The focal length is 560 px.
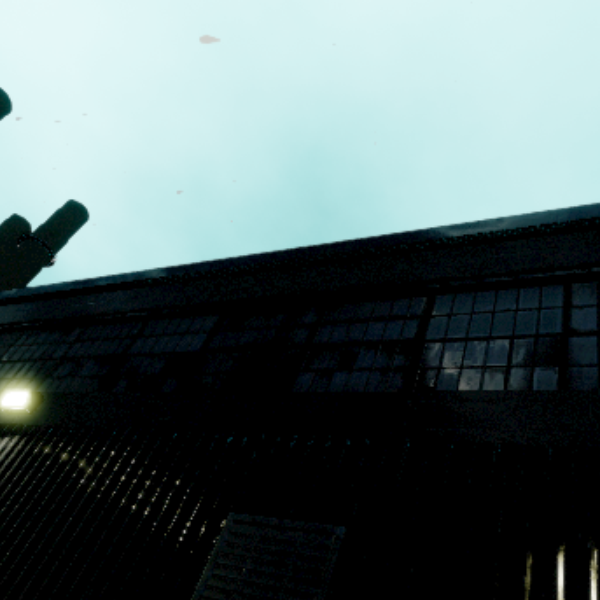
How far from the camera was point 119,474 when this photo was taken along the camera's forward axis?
5.16 meters

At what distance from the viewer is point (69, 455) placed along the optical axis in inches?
224

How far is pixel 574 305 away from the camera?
4.93m

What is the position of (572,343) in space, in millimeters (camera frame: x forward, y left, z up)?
(4596, -2239, -365)

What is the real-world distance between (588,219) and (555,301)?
36.4 inches

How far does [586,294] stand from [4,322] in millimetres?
8387

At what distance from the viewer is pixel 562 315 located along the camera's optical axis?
4882 mm

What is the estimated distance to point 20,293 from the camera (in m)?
9.41

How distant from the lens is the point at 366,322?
5.81 metres

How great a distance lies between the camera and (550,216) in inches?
219

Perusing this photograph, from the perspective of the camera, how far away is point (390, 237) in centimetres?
636

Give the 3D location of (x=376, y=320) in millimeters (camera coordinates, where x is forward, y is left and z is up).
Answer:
(5774, -794, -224)

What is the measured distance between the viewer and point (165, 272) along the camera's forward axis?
789 centimetres

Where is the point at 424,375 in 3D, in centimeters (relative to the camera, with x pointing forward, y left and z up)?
(493, -110, -67)
